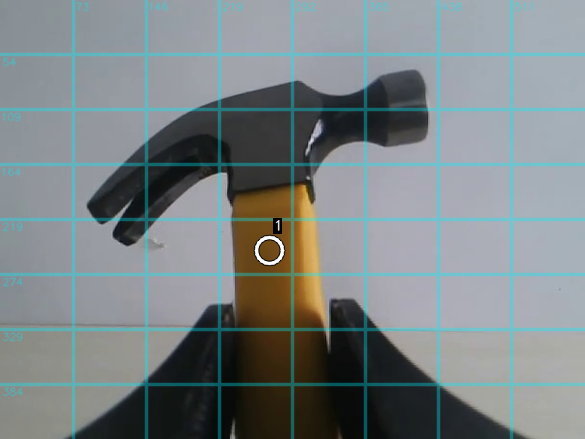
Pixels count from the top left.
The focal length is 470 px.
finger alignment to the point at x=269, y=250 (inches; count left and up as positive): [0.1, 1.0]
